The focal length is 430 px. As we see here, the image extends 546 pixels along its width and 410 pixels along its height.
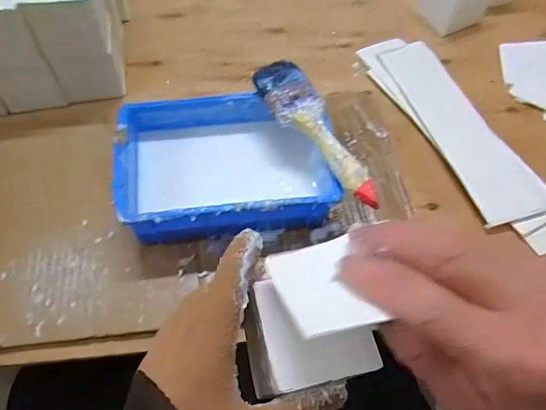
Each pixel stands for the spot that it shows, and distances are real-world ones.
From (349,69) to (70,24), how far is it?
0.331m

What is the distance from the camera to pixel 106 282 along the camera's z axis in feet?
1.303

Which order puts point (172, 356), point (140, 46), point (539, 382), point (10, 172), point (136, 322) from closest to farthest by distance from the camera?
point (539, 382), point (172, 356), point (136, 322), point (10, 172), point (140, 46)

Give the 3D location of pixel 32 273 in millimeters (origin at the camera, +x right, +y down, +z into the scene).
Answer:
(-229, 65, 397)

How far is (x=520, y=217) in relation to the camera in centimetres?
45.5

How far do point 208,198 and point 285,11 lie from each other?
1.133 feet

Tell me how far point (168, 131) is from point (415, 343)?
0.302 m

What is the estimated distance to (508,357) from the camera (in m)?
0.201

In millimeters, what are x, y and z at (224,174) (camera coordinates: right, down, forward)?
(-50, -30, 433)

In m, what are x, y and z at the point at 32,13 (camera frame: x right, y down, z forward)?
(-0.235, -0.187, 0.404)

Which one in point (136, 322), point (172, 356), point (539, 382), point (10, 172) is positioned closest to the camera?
point (539, 382)

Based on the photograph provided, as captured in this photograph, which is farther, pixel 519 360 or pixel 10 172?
pixel 10 172

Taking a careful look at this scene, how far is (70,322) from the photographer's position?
14.87 inches

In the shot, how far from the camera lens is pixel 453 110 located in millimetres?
510

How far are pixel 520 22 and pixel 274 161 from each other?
432mm

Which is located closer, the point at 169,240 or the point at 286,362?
the point at 286,362

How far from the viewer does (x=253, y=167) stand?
43.8cm

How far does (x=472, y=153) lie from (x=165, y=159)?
32.7 cm

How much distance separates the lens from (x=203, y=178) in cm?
42.9

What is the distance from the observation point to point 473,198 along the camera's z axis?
0.459m

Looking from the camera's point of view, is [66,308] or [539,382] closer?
[539,382]

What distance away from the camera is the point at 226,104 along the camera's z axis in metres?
0.437

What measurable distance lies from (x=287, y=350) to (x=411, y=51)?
44.5cm
